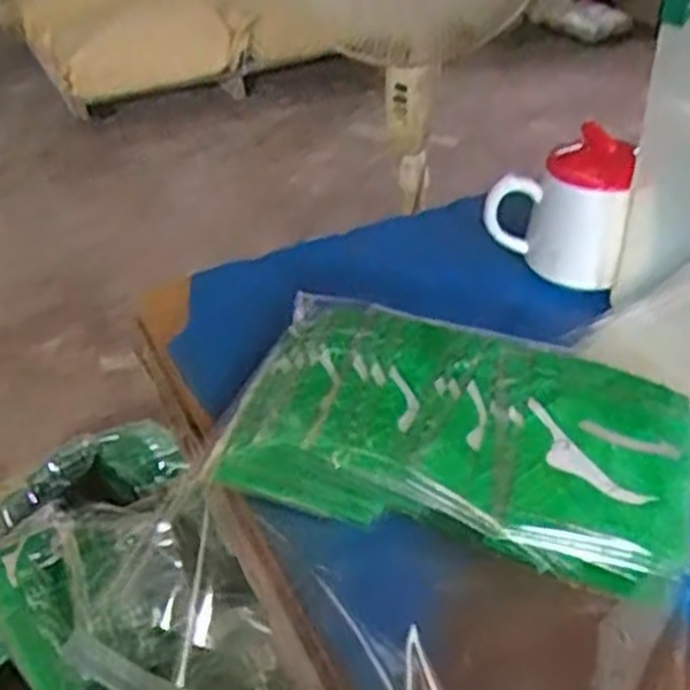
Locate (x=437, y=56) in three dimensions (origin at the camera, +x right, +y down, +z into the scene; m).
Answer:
(0.128, -0.398, 1.267)

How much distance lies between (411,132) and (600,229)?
690 millimetres

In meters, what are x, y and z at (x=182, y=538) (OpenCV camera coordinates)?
(-0.236, 0.281, 1.307)

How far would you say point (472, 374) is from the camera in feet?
1.858

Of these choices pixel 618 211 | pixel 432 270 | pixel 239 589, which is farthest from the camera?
pixel 239 589

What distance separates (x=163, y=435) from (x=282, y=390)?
104.7 cm

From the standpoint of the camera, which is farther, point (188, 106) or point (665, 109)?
point (188, 106)

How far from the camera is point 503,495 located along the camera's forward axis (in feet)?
1.634

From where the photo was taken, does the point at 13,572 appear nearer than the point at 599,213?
No

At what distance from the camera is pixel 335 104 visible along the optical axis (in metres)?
2.425

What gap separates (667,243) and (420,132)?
71.6cm

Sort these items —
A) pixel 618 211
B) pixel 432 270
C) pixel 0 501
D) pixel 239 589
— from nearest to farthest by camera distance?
1. pixel 618 211
2. pixel 432 270
3. pixel 239 589
4. pixel 0 501

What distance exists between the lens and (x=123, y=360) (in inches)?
72.71

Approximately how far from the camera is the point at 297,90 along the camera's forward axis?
2.441 meters

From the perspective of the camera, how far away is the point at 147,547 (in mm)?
1280

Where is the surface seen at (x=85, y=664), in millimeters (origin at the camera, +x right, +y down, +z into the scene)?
(-350, 430, 1212)

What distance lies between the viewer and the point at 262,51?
2.317m

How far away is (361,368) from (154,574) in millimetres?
776

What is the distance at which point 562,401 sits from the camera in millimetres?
547

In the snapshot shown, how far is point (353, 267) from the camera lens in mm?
745

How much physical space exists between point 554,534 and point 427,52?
0.899 meters

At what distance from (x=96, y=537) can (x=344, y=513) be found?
86.9 centimetres

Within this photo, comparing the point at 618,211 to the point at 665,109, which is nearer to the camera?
the point at 665,109
